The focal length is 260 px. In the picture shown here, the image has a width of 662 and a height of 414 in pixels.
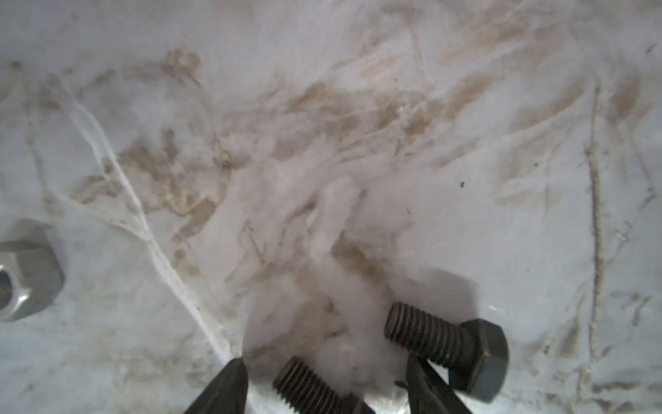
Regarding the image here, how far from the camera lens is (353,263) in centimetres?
9.3

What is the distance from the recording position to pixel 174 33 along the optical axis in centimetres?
9.2

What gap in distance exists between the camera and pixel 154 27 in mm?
92

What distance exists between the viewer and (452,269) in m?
0.09

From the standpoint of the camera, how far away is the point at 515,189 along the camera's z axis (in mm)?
91

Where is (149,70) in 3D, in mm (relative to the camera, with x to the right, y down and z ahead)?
(-63, -44, 93)

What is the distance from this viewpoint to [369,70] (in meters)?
0.09

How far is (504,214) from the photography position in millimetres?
91

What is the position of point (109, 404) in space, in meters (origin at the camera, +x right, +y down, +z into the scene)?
(-0.089, 0.074, 0.097)

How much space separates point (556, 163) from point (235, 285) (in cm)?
12.0

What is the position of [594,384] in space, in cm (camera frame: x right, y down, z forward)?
(9.8, 6.1, 9.2)

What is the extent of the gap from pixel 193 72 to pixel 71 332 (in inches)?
4.11

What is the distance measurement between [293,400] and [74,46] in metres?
0.14

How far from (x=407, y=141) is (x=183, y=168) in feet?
0.26

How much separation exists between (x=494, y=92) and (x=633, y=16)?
0.154ft

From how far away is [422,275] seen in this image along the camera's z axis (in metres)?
0.09

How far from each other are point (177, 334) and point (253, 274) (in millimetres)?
37

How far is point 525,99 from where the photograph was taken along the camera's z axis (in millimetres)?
90
